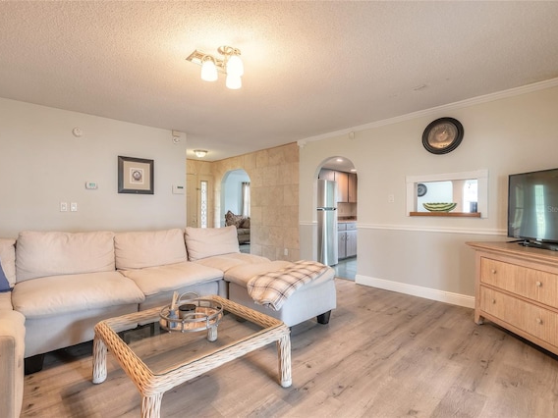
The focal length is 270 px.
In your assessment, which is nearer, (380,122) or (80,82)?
(80,82)

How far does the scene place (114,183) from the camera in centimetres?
355

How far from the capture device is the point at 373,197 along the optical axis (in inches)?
155

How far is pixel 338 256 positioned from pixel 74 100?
5.22 m

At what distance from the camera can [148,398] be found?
111 centimetres

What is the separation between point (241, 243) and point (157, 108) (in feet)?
17.1

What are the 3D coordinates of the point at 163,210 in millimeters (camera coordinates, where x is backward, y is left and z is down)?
(-4019, 1756, 22)

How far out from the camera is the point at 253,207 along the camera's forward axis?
19.2 feet

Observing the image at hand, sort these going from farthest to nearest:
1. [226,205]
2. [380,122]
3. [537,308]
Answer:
[226,205], [380,122], [537,308]

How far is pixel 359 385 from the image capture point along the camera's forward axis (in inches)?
68.6

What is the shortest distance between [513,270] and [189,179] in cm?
632

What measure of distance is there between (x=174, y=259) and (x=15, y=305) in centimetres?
144

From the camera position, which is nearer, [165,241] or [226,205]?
[165,241]

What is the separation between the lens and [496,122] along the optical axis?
2953 millimetres

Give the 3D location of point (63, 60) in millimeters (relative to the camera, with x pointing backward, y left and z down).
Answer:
(-2100, 1738, -1198)

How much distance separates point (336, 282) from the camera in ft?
13.7

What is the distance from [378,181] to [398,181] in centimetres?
28

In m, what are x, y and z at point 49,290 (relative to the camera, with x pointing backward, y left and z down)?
(-1.91, 1.69, 0.60)

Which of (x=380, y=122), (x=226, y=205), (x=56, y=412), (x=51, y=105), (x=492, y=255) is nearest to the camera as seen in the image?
(x=56, y=412)

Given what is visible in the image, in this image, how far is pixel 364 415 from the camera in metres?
1.48

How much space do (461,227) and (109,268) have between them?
12.6 ft

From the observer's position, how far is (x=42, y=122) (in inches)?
119
